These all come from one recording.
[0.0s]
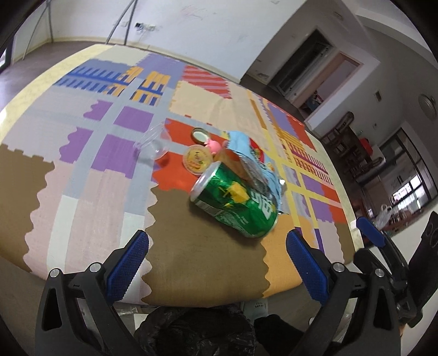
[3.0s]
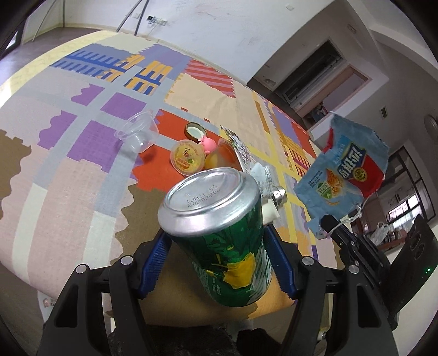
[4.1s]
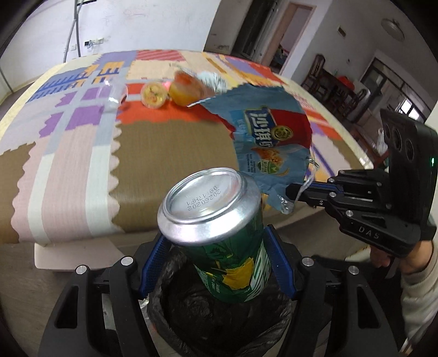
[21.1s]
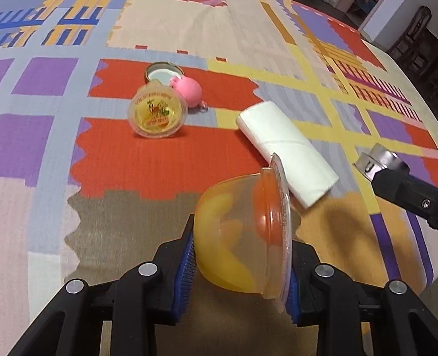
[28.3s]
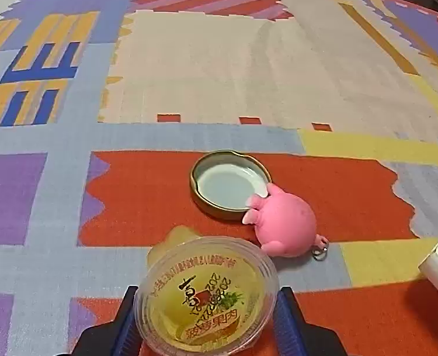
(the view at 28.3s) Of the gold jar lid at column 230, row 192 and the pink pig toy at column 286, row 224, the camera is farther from the gold jar lid.
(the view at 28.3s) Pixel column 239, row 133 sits twenty-two centimetres from the camera.
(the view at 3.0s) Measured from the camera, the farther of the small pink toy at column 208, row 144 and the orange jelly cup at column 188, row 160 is the small pink toy.
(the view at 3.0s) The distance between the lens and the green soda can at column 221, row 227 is seven centimetres.
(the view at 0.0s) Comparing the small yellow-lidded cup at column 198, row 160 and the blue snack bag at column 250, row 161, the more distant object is the small yellow-lidded cup.
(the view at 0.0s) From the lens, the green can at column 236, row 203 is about nineteen centimetres away.
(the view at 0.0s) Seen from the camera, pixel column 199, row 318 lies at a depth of twenty-four centimetres.
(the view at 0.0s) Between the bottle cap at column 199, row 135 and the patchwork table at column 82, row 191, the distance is twenty-three centimetres.
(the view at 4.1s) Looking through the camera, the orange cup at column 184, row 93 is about twenty-four centimetres away.
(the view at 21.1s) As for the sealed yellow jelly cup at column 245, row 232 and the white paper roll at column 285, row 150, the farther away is the white paper roll.
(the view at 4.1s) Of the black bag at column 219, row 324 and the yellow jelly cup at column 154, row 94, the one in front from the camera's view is the yellow jelly cup.
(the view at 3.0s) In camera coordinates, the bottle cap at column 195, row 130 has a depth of twenty-eight centimetres.
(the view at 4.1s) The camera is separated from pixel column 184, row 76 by twenty-three centimetres.
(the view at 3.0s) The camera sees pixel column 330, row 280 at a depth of six centimetres.
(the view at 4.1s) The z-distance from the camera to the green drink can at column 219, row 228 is seven centimetres.
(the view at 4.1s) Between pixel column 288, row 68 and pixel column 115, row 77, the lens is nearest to pixel column 115, row 77.
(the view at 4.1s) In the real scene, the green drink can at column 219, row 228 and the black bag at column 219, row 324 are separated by thirty-six centimetres, point to point.
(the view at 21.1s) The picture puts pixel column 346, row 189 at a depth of twenty-four centimetres.
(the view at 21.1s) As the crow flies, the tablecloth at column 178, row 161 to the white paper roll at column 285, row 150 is nine centimetres.
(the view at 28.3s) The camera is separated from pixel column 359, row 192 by twenty centimetres.
